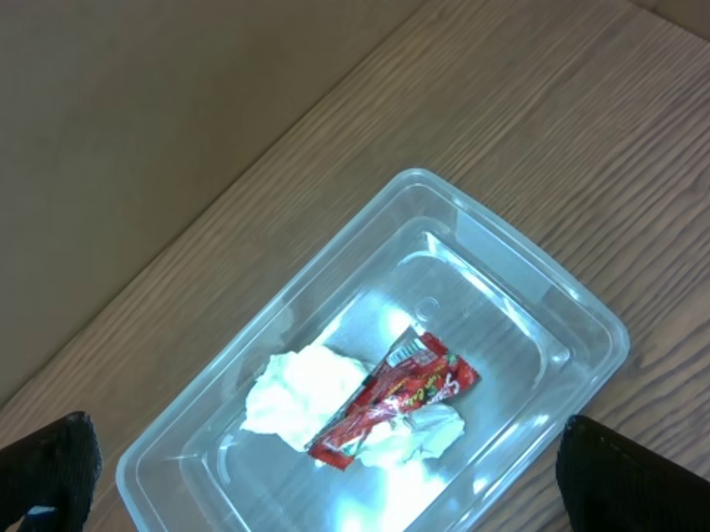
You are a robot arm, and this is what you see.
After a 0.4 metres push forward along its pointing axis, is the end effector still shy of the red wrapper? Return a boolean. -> False
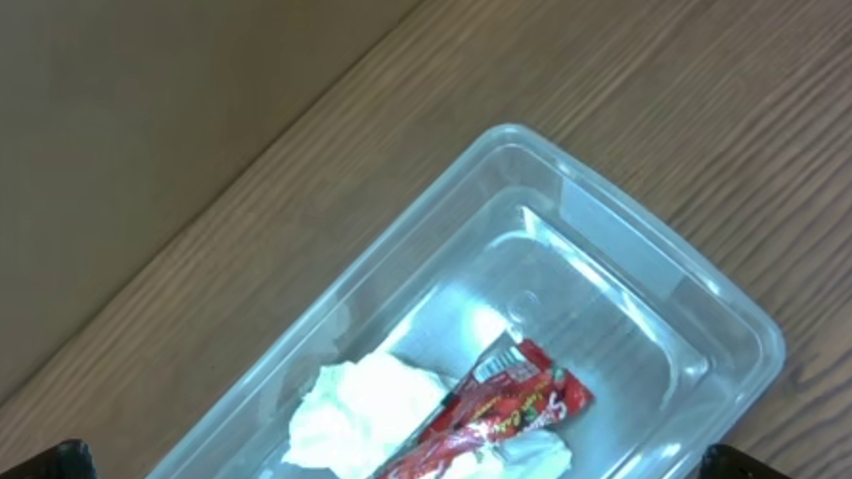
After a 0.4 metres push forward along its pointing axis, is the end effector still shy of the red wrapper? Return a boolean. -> False
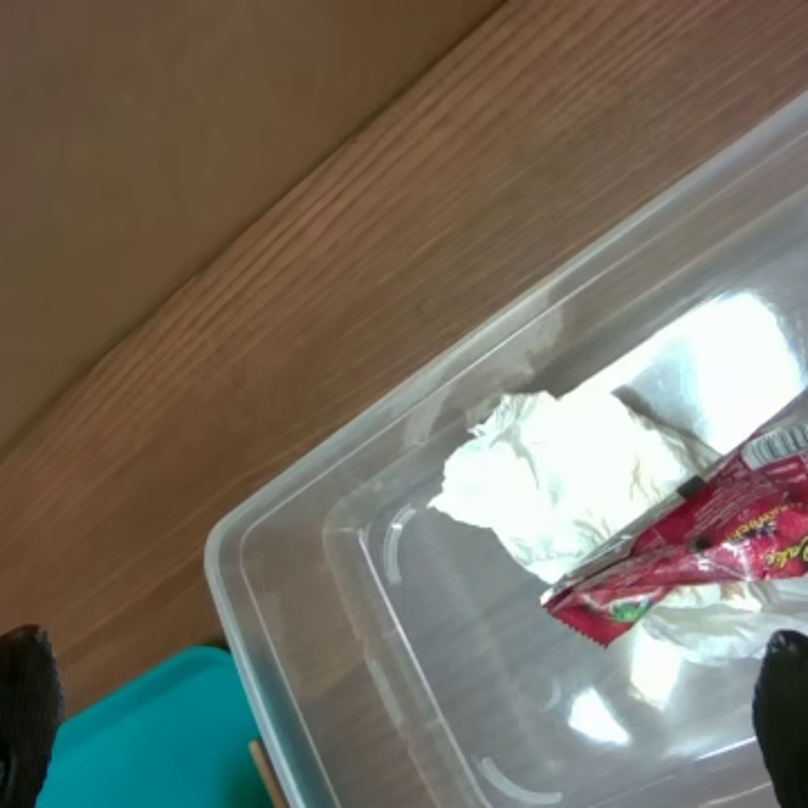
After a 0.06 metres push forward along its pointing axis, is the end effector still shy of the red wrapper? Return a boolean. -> True
